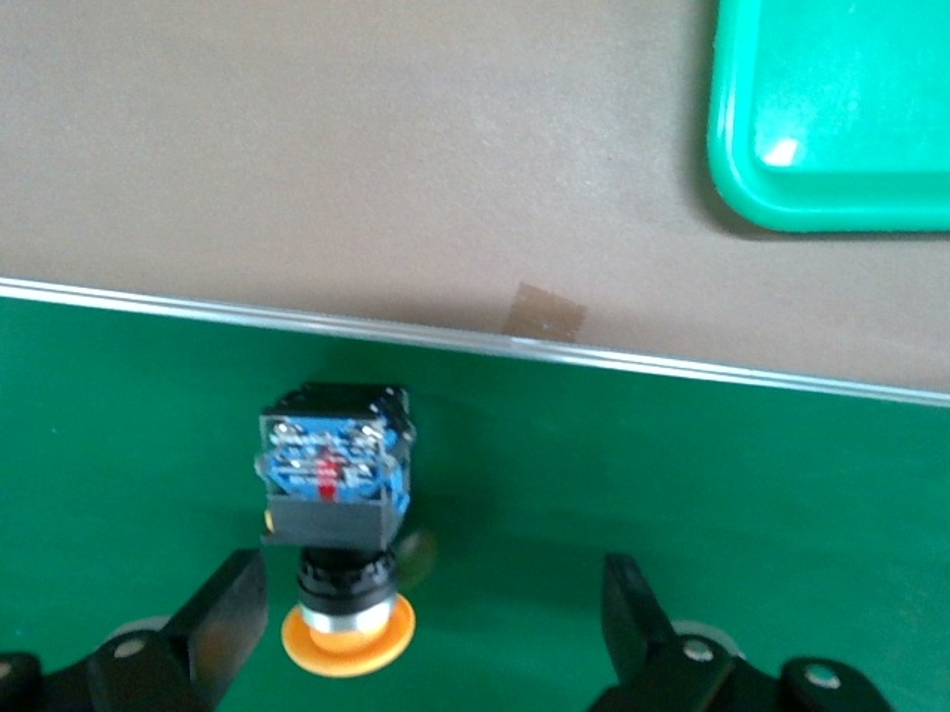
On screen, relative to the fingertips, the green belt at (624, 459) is higher.
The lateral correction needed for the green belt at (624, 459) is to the right.
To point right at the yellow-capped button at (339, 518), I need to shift 2.6 cm to the left and 1.9 cm up.
